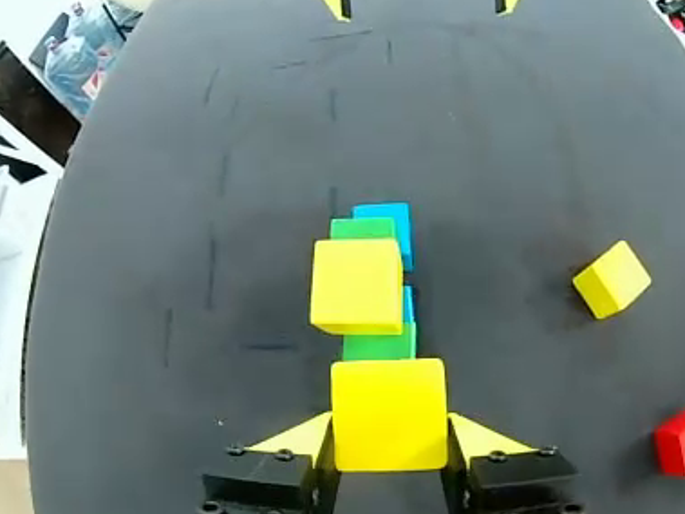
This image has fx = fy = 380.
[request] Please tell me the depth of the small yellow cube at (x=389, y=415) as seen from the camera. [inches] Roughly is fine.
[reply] I'd estimate 4 inches.
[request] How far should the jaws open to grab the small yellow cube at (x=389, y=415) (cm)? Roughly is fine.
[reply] roughly 3 centimeters
